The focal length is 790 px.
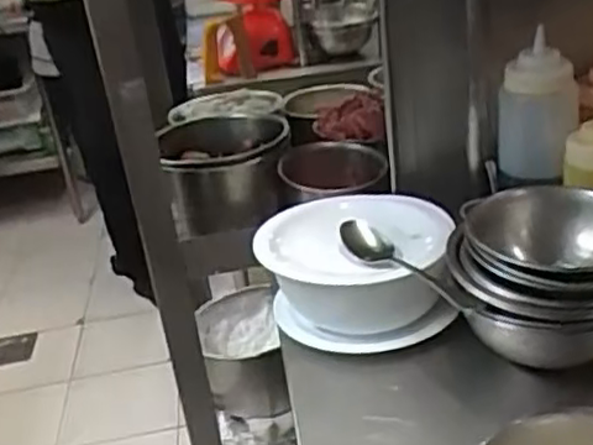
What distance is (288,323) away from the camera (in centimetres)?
80.4

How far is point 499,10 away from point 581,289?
33.7 cm

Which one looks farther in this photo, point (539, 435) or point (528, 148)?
point (528, 148)

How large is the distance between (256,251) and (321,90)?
1.664 feet

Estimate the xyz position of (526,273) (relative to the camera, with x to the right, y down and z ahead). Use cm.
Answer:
(18.2, 4.1, 61.2)

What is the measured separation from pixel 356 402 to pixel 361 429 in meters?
0.036

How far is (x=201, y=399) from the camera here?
3.271 ft

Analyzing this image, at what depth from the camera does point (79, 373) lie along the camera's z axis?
2397 mm

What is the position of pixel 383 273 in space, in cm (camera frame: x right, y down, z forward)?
(8.0, 4.7, 71.7)

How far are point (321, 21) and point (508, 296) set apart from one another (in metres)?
1.359

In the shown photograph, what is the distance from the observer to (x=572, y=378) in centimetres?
69.1

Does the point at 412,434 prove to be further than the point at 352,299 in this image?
No

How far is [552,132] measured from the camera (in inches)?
31.36

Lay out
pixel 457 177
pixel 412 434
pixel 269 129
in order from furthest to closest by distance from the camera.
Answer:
1. pixel 269 129
2. pixel 457 177
3. pixel 412 434

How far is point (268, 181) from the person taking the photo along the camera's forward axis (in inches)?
36.31

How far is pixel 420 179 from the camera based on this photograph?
0.971 meters

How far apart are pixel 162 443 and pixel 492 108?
146.6cm

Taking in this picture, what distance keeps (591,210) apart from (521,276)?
0.133 meters

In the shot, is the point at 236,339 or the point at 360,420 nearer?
the point at 360,420

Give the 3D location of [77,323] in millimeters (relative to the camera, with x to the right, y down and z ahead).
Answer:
(-721, 334, 2673)

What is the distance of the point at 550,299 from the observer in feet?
1.997

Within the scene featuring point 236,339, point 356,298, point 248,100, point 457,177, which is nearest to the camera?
point 356,298

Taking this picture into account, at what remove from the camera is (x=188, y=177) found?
0.929m
